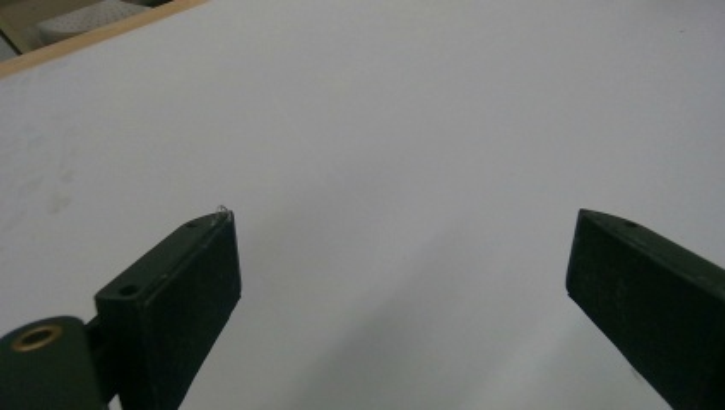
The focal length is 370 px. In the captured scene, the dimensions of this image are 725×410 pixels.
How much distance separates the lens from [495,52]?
0.269 metres

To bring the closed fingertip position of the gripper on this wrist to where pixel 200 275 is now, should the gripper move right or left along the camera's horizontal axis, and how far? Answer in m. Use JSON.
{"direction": "left", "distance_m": 0.044}

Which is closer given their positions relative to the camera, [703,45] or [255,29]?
[703,45]

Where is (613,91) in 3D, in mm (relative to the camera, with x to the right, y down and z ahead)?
(158, -72, 232)

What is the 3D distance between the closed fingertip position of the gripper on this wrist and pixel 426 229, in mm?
70

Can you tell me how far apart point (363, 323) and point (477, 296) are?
1.96 inches

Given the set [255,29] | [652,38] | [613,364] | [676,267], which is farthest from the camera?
[255,29]

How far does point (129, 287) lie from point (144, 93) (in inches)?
10.13

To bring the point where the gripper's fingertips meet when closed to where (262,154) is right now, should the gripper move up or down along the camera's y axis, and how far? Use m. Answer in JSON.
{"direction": "up", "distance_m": 0.037}

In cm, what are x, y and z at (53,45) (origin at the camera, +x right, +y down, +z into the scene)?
(-30.7, -15.9, 36.7)

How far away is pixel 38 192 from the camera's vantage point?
8.44 inches

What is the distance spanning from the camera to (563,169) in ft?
0.643

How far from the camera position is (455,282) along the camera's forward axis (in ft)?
0.530

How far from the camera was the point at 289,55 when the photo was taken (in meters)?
0.287

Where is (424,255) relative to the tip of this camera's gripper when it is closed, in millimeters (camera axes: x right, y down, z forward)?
(19, 16, 57)

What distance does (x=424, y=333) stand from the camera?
14.9 cm

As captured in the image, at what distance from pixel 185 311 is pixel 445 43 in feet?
0.889

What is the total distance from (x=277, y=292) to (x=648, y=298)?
13.3 cm

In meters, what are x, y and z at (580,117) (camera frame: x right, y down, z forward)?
(0.130, -0.053, 0.220)

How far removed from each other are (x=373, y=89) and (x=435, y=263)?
0.136 m

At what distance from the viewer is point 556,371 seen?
0.136 m

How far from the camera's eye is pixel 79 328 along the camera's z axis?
0.060 meters

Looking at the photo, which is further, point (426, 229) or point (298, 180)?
point (298, 180)

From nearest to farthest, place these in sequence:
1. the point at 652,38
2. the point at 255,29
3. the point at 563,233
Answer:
the point at 563,233 < the point at 652,38 < the point at 255,29

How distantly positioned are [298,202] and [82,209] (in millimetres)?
121

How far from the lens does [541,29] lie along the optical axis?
28.2 cm

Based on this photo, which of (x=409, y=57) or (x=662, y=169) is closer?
(x=662, y=169)
